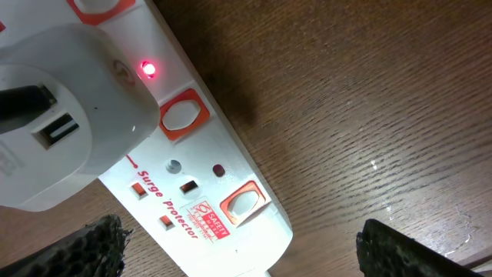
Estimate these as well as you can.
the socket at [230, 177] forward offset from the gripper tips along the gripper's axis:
1.2 in
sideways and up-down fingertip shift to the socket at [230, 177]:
left by 0.3 in, then up by 0.1 in
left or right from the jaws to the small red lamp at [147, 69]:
left
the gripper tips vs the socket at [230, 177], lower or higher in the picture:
lower
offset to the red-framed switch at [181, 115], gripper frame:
left by 1.1 in, then up by 1.3 in, then forward by 1.3 in
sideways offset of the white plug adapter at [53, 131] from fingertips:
left by 2.3 in
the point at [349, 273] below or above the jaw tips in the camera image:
below
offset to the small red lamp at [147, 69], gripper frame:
left by 1.6 in, then up by 2.1 in, then forward by 1.3 in
